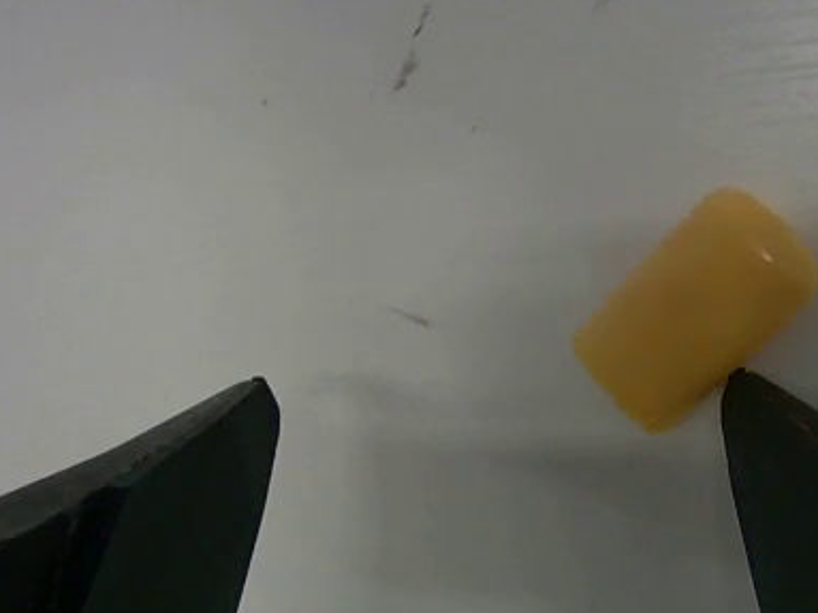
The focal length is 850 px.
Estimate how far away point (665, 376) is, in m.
0.151
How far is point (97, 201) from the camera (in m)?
0.214
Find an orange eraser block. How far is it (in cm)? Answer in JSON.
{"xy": [729, 276], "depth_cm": 14.6}
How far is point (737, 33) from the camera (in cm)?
14.9
